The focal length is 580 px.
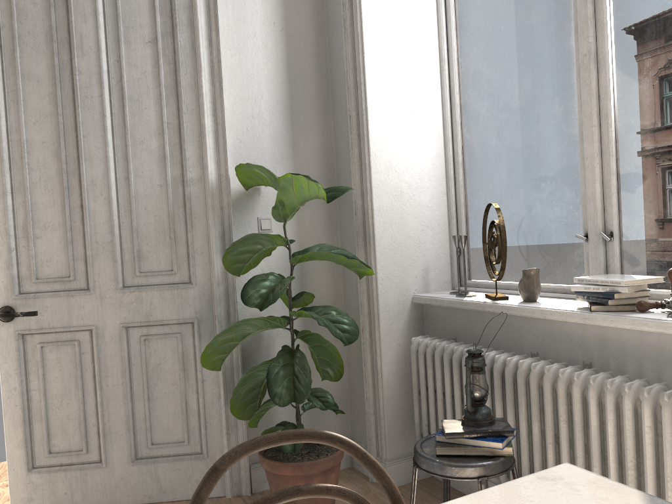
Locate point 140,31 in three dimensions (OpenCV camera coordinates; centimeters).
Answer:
(-95, -110, 283)

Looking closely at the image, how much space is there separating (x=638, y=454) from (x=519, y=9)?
1.90m

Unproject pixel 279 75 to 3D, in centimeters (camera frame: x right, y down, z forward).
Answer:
(-29, -94, 302)

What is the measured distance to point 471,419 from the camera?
1.95 m

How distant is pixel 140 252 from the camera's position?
2.86 meters

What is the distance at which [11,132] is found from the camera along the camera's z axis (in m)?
2.80

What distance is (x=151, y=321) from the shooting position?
2.85 m

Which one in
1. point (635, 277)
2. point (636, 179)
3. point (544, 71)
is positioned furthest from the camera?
point (544, 71)

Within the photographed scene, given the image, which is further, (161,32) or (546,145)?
(161,32)

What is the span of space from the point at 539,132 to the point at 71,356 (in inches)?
95.7

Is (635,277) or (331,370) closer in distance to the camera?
(635,277)

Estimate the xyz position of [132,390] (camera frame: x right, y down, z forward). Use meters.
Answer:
(-1.00, 0.66, 2.87)

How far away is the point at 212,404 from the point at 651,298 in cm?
201

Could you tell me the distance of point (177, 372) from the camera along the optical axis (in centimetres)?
289

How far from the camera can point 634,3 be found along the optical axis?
2.12 metres

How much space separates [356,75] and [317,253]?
0.94 meters

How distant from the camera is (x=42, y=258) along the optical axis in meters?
2.82

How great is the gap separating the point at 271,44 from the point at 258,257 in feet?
3.64

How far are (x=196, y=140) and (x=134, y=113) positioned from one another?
0.33 meters

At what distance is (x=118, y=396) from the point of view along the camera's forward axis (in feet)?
9.34

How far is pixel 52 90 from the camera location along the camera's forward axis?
281cm

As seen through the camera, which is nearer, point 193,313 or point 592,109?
point 592,109

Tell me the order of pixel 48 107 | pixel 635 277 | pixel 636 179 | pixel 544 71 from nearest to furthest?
pixel 635 277 → pixel 636 179 → pixel 544 71 → pixel 48 107
